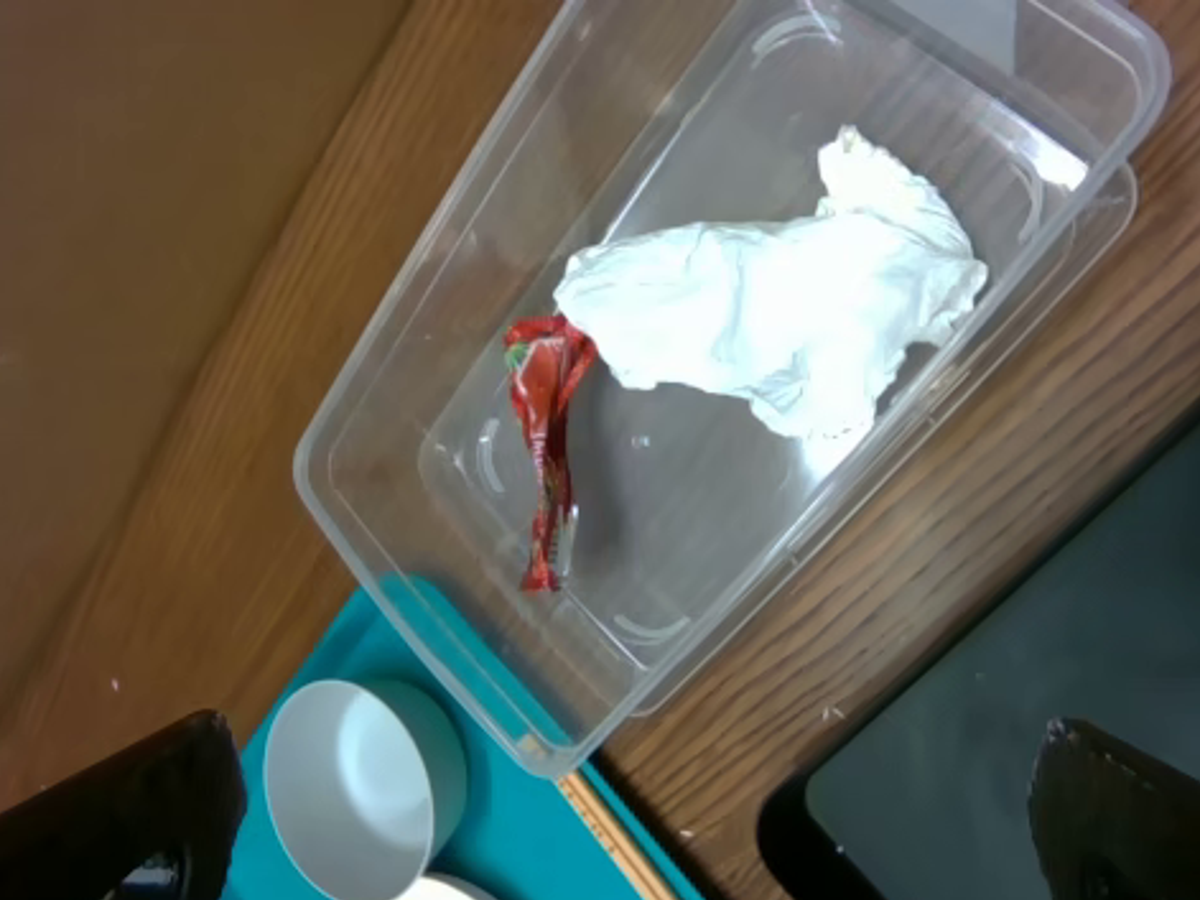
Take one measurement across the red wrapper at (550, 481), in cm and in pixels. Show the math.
Physical span ≈ 13.1 cm
Edge pixels: (550, 317), (550, 590)
Span in the image = 590 − 317 = 273 px
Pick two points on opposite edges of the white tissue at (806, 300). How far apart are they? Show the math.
Physical span ≈ 15.6 cm
Edge pixels: (626, 385), (958, 230)
Span in the image = √((958 − 626)² + (385 − 230)²) = 366 px
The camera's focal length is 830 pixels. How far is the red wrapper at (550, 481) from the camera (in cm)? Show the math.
Distance from the camera = focal length × physical span / span in the image = 830 × 13.1 / 273 = 39.8 cm
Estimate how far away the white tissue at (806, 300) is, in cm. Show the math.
Distance from the camera = focal length × physical span / span in the image = 830 × 15.6 / 366 = 35.4 cm
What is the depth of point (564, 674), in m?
0.428
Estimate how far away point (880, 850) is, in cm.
36.0
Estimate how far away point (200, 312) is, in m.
0.520
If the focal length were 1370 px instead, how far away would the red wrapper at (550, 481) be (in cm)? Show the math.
Distance from the camera = focal length × physical span / span in the image = 1370 × 13.1 / 273 = 65.7 cm
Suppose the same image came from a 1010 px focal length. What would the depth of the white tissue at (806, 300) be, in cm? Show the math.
Distance from the camera = focal length × physical span / span in the image = 1010 × 15.6 / 366 = 43.0 cm
